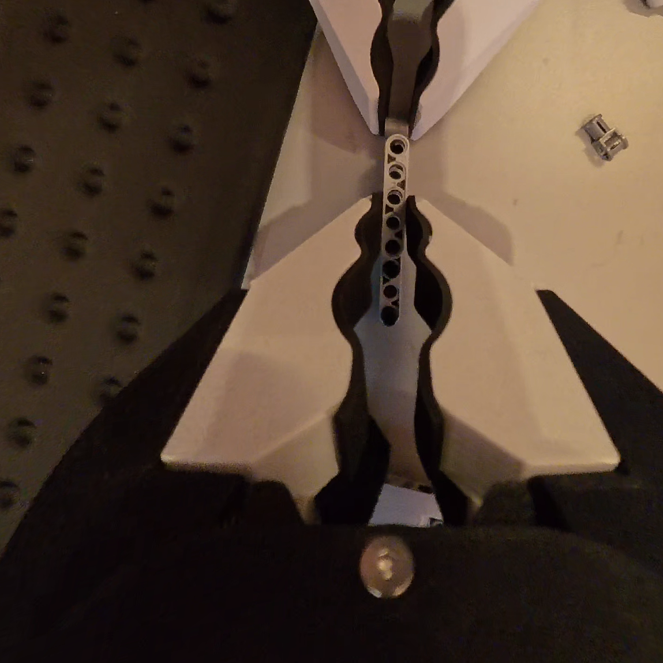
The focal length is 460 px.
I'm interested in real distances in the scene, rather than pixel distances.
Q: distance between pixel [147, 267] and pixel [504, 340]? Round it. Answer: 5 inches.
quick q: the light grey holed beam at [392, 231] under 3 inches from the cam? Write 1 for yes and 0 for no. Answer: 0
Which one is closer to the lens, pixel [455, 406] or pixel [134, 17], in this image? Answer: Pixel [455, 406].
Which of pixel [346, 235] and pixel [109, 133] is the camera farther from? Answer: Pixel [109, 133].
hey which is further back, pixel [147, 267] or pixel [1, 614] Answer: Pixel [147, 267].
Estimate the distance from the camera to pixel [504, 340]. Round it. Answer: 3 inches.
